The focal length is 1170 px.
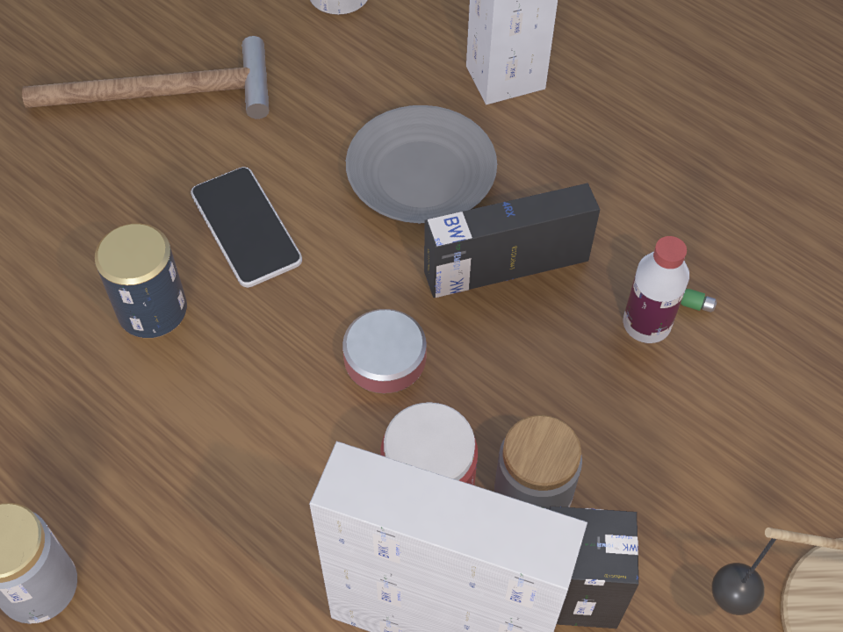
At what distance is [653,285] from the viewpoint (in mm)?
1144

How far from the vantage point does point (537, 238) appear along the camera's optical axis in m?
1.21

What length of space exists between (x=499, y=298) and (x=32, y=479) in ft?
1.67

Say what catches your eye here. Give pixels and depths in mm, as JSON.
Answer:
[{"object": "hammer", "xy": [167, 84], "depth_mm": 1384}]

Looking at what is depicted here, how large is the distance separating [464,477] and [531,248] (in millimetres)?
312

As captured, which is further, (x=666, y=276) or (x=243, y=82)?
(x=243, y=82)

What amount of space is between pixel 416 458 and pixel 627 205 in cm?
47.0

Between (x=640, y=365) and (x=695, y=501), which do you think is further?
(x=640, y=365)

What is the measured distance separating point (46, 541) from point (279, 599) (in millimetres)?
217

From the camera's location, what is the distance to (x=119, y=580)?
1.08 metres

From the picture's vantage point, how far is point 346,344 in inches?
46.50

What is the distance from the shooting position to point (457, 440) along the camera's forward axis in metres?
1.01

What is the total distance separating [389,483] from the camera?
0.85 meters

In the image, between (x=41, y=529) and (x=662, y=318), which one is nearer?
(x=41, y=529)

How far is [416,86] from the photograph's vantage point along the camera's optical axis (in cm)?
141.4

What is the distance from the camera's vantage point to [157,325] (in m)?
1.20

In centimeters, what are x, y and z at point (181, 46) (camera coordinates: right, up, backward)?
(-29.8, 33.4, -144.7)

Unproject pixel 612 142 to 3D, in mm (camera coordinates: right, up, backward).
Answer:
(224, 204, -1369)
